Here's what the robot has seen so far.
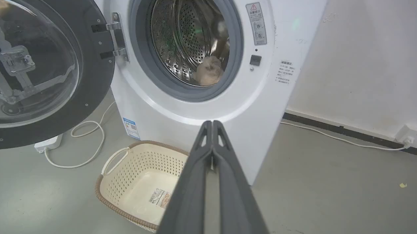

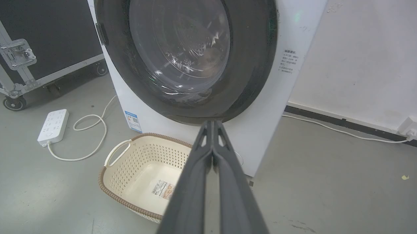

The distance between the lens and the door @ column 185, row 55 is 46.8 centimeters.
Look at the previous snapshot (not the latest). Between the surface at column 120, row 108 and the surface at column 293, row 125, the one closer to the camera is the surface at column 120, row 108.
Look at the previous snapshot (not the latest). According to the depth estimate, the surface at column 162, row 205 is 55.3 centimeters from the camera.
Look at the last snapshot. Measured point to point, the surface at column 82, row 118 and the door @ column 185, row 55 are 76.8 centimeters apart.
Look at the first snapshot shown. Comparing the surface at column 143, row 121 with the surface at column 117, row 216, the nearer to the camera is the surface at column 117, row 216.
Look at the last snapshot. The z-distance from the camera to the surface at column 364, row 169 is 68.7 centimeters.
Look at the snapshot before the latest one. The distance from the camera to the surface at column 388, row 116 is 75.9 centimeters.
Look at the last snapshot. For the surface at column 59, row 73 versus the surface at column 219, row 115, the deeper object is the surface at column 59, row 73.
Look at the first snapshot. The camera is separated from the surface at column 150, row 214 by 53.5 centimeters.
